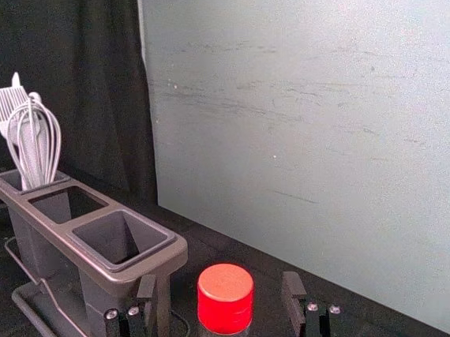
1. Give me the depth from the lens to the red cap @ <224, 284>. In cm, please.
about 16.2cm
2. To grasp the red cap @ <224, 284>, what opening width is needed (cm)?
about 2.8cm
